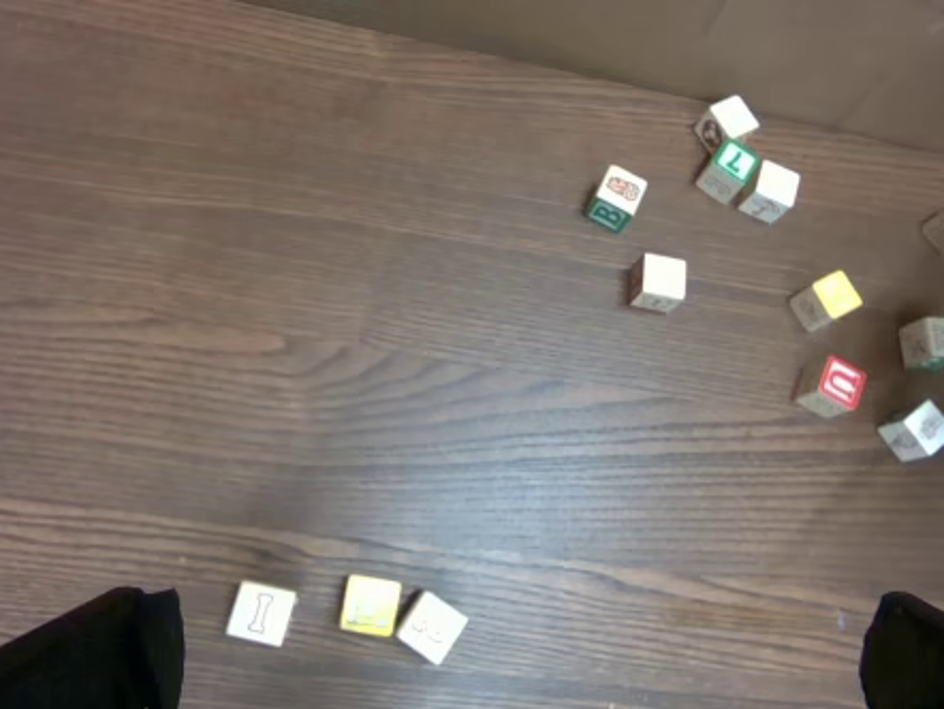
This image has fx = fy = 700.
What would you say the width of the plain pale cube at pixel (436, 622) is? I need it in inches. 1.2 inches.
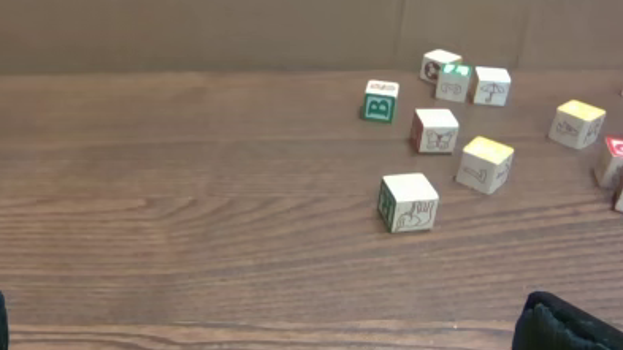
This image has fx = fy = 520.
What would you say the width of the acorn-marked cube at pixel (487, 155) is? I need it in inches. 1.5 inches.
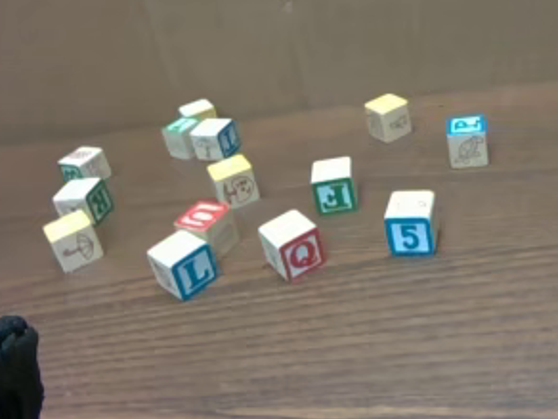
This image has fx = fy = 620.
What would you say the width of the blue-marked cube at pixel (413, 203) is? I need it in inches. 1.3 inches.
